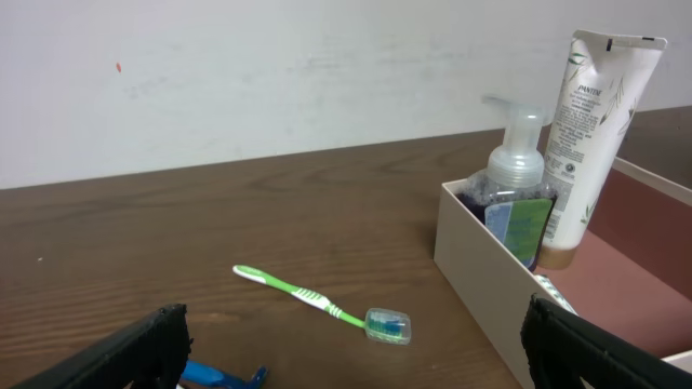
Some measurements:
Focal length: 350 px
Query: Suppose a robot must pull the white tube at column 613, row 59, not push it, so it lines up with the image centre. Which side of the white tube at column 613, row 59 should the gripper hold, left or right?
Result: Left.
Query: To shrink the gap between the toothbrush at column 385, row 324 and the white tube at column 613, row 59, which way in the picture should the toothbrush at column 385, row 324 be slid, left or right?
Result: Right.
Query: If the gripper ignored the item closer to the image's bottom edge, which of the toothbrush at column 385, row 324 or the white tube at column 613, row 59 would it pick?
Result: The white tube.
